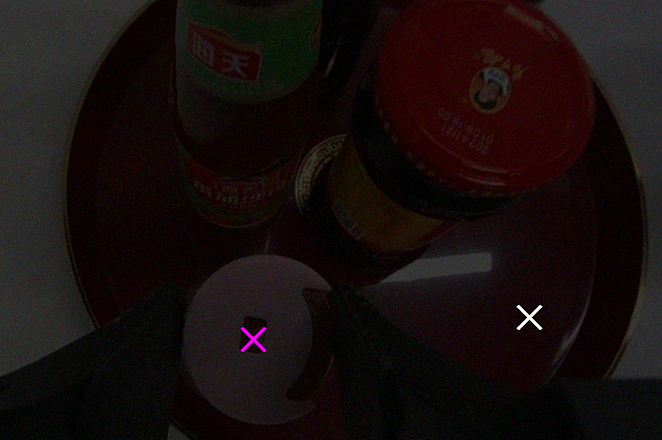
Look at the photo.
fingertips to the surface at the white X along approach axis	6 cm.
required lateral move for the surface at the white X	Right.
